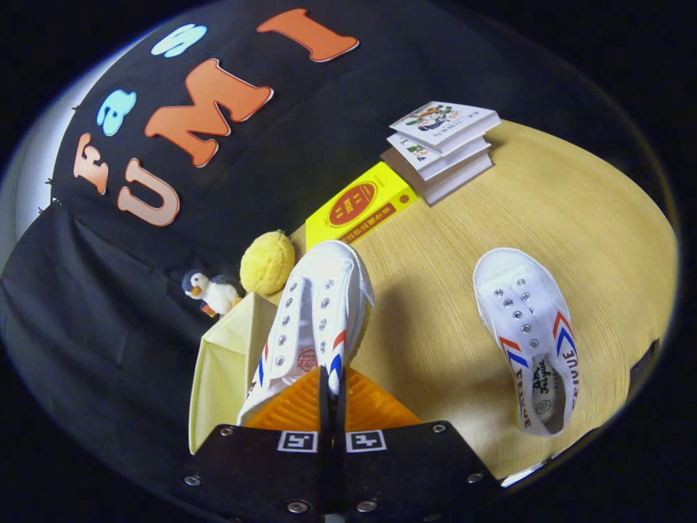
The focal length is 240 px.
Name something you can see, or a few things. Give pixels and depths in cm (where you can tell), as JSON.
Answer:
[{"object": "small penguin toy", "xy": [211, 292], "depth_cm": 65.5}, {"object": "wooden table", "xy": [556, 218]}, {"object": "pale yellow panel", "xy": [222, 363], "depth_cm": 33.6}, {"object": "white canvas sneaker", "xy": [316, 319]}, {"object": "yellow book", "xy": [360, 205], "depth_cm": 48.0}, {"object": "round yellow plush ball", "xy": [267, 261], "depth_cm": 52.1}]

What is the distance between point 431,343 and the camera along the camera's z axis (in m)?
0.26

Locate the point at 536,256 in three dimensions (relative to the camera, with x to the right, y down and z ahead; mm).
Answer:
(228, -11, 222)

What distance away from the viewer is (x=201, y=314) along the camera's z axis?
995 mm

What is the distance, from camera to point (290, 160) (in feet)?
2.14

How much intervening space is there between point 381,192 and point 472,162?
194 mm

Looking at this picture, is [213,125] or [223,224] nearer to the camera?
[213,125]

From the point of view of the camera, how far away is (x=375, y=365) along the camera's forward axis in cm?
28.7

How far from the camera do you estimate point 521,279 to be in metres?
0.19

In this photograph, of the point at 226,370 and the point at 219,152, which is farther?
the point at 219,152

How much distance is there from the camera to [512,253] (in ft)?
0.70

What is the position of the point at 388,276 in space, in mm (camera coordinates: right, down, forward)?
(63, 27, 375)

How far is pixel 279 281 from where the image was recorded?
0.55 meters

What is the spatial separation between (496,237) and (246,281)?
529mm

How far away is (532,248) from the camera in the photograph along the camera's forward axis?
0.23 meters

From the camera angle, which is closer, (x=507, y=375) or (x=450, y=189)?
(x=507, y=375)

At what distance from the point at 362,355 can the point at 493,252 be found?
232mm

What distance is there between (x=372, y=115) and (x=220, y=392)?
2.705ft
